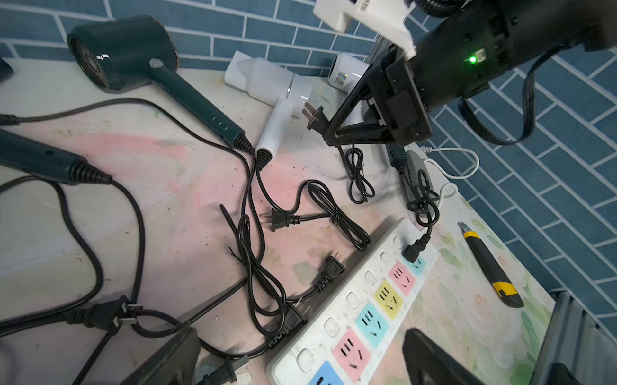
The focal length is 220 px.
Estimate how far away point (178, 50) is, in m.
0.390
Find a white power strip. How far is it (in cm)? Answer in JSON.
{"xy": [337, 350], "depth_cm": 21.7}
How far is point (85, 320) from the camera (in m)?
0.176
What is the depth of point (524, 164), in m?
0.476
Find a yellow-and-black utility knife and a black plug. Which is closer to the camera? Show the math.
Yellow-and-black utility knife: pixel (493, 271), depth ≈ 39.7 cm
Black plug: pixel (103, 316), depth ≈ 17.8 cm
Comparison: 17.8 < 39.7
Closer: black plug
